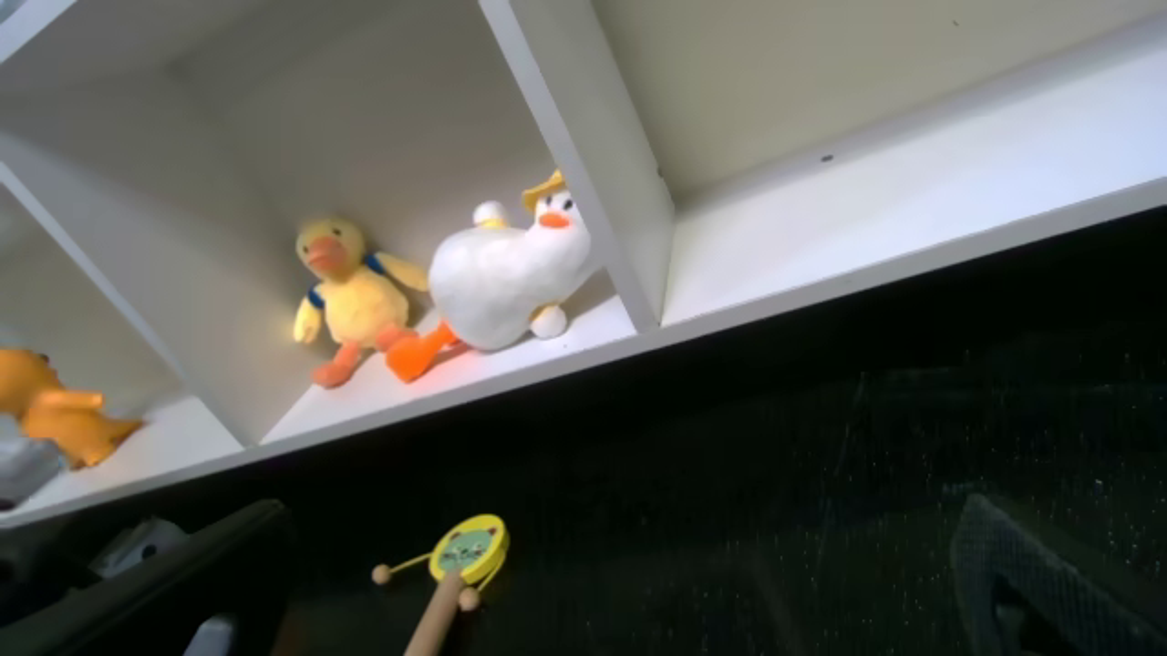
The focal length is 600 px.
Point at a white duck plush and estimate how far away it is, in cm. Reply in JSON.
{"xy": [507, 272], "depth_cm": 34.7}
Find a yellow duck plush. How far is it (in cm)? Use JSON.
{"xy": [354, 299], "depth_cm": 46.7}
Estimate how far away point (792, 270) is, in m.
0.305
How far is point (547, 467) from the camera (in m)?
0.405
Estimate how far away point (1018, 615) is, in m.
0.078
